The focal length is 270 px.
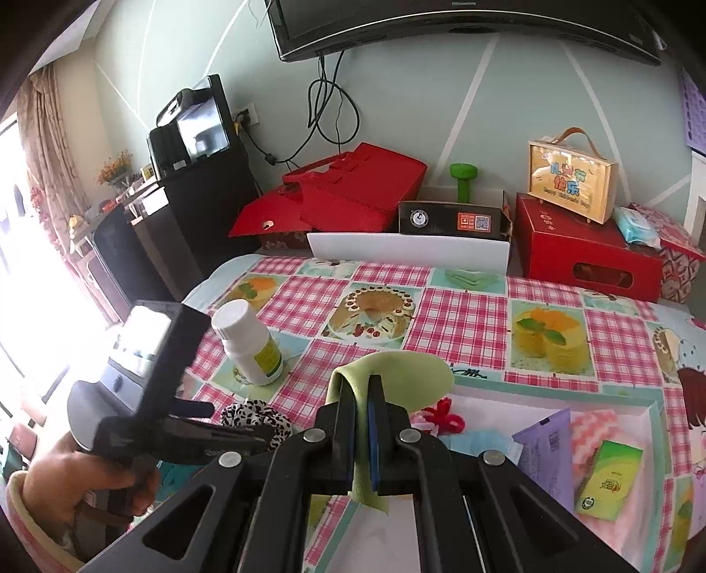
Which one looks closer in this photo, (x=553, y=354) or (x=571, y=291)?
(x=553, y=354)

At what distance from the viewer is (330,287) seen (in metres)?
0.444

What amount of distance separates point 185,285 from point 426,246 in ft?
3.014

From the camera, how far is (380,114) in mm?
593

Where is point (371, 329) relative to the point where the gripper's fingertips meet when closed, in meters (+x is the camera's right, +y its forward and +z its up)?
(0.017, 0.229, 0.011)

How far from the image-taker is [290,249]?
792mm

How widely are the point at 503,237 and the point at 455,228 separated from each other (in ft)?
0.289

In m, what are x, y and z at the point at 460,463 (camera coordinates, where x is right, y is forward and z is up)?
(0.030, 0.065, -0.044)

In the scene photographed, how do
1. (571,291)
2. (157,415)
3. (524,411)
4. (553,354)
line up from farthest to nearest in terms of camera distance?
(571,291), (553,354), (524,411), (157,415)

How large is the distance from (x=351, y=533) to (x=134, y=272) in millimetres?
820

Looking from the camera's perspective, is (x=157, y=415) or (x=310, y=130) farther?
(x=310, y=130)

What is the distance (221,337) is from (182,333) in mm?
137

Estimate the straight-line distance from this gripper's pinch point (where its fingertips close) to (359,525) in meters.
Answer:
0.153

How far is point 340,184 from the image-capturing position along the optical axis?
516 mm

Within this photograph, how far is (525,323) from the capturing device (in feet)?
0.997

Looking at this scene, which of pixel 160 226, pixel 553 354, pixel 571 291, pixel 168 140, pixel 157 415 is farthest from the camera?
pixel 160 226

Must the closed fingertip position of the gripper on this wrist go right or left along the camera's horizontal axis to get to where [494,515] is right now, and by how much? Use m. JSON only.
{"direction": "right", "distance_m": 0.030}

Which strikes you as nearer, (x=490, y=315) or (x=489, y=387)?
(x=489, y=387)

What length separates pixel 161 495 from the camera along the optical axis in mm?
150

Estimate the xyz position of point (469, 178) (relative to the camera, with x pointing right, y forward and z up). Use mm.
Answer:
(272, 568, 324)

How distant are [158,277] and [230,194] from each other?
35.2 cm

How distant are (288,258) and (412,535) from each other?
53.4 cm

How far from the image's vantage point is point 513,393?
0.736 ft

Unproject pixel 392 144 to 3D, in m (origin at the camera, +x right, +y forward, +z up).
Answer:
(0.094, 0.642, 0.458)

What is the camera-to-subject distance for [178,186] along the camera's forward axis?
0.584m

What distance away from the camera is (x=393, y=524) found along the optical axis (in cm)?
17.2

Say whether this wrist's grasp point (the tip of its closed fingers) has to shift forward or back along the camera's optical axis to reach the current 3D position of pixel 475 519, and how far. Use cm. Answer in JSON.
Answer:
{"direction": "back", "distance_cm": 7.8}
